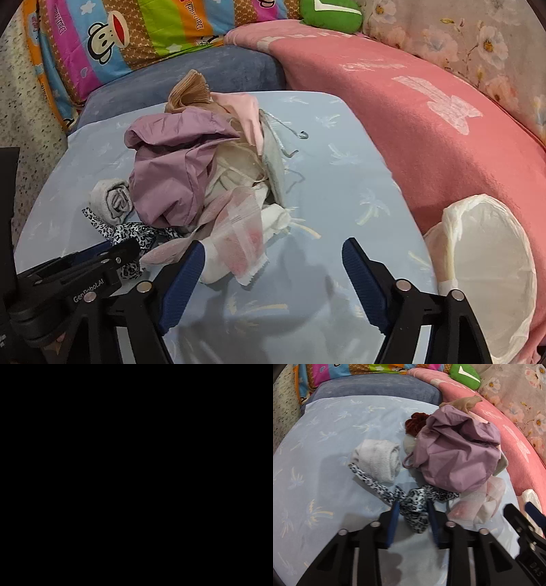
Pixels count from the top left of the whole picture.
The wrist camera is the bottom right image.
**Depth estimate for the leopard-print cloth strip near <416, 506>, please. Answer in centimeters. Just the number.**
10.9

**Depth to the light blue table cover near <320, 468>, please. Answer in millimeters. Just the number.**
136

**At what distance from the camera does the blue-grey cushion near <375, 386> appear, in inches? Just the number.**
14.5

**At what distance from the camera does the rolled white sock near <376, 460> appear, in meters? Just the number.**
0.122

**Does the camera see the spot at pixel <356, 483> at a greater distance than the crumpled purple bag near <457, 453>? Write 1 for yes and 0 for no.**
1

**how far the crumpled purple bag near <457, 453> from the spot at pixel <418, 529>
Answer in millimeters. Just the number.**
91

